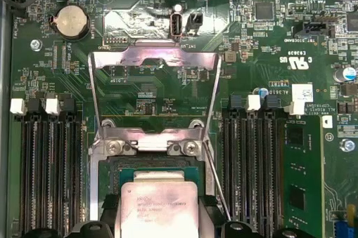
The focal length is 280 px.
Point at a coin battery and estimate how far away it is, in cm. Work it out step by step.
Pixel: (72, 21)
Edge pixels: (58, 10), (85, 36)
Size in pixels = √((85 - 58)² + (36 - 10)²) = 37 px
True size ≈ 2.3 cm
Distance = focal length × true size / size in pixels = 280 × 2.3 / 37 = 17.4 cm
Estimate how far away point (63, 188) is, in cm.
17.1
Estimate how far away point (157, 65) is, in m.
0.18
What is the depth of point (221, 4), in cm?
17.9
